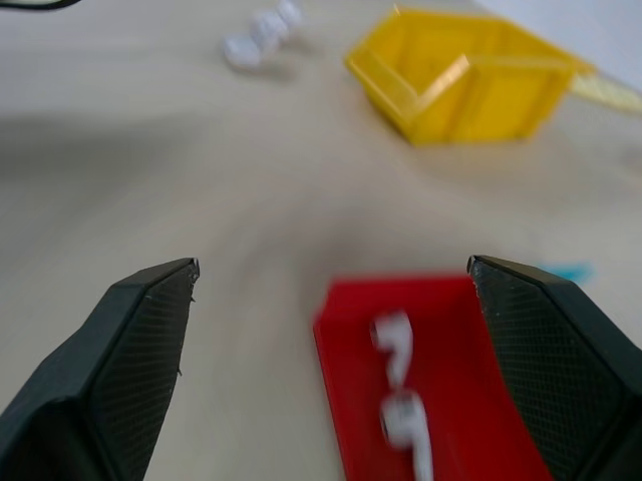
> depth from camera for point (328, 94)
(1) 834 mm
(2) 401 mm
(2) 401 mm
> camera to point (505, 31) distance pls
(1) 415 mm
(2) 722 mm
(1) 415 mm
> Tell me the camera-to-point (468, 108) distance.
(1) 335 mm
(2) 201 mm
(1) 335 mm
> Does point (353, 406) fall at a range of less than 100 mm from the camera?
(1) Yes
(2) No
(2) No
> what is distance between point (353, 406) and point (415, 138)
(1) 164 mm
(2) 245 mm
(2) 245 mm
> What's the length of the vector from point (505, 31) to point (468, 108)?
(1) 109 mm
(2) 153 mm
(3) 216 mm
(2) 153 mm
